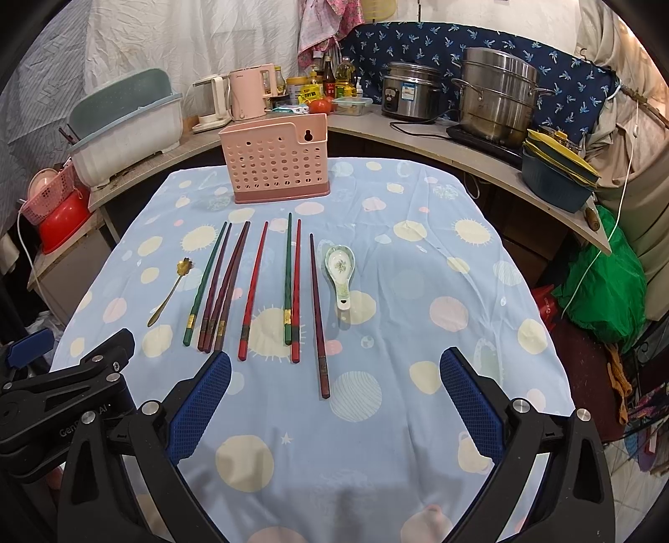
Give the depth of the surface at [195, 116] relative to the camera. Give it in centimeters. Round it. 80
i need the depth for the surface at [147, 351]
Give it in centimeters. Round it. 23
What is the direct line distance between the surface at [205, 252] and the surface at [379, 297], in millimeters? 264
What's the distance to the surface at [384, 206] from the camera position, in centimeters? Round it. 43
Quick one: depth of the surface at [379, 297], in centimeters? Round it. 29
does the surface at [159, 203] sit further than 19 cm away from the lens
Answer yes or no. yes
